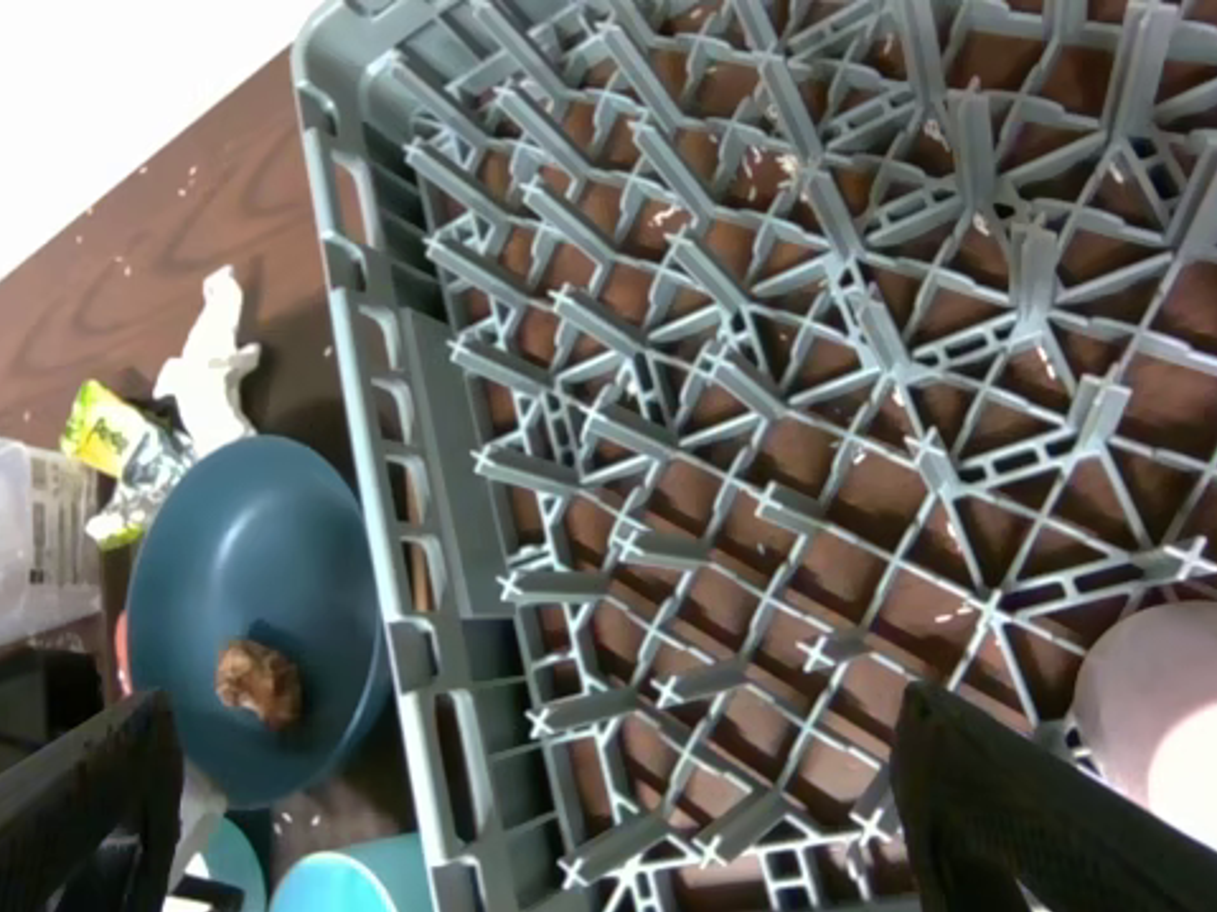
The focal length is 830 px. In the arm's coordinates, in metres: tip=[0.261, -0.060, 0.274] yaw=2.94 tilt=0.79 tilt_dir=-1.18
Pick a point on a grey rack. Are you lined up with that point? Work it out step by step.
Grey rack: pixel (534, 397)
Going straight down, the gripper lands at: (882, 661)
Error right in the picture: about -0.156 m
Error up in the picture: about 0.126 m
Picture right, in the arm's axes = (cos(yaw), sin(yaw)) = (cos(2.94), sin(2.94)) = (-0.980, 0.200)
Picture up, in the arm's axes = (-sin(yaw), cos(yaw)) = (-0.200, -0.980)
Move = error right * picture right + error up * picture up = -0.156 * (-0.980, 0.200) + 0.126 * (-0.200, -0.980) = (0.128, -0.155) m
Goal = tip + move = (0.261, -0.060) + (0.128, -0.155) = (0.389, -0.215) m
Distance to move = sqrt(0.128^2 + (-0.155)^2) = 0.201 m
Lined up (within 0.02 m)? 0.201 >= 0.02, so no
